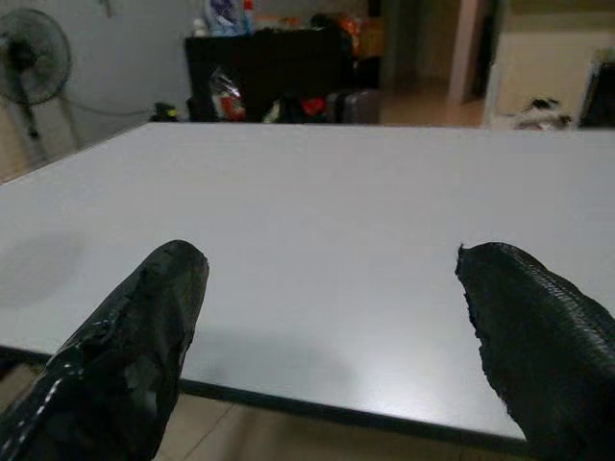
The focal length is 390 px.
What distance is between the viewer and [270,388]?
0.724ft

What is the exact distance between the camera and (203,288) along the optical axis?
0.10m

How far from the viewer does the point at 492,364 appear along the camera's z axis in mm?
85

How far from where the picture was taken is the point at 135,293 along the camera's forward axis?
0.07 meters

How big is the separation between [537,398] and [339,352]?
0.18 meters

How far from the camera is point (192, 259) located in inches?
3.54

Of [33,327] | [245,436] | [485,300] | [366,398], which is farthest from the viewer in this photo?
[245,436]

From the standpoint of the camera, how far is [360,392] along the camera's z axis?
0.21 m

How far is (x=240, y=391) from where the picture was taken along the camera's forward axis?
228mm

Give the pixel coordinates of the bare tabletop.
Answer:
(317, 220)

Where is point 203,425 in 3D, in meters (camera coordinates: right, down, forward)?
(-0.240, 0.449, 0.875)

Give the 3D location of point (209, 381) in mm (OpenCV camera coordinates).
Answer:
(-59, 91, 229)

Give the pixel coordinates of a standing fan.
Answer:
(34, 67)

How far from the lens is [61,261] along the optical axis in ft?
1.19

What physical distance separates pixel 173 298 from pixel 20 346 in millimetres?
263

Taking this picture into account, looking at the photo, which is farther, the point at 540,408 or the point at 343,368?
the point at 343,368

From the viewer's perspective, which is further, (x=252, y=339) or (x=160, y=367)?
(x=252, y=339)

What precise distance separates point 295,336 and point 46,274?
0.24 metres
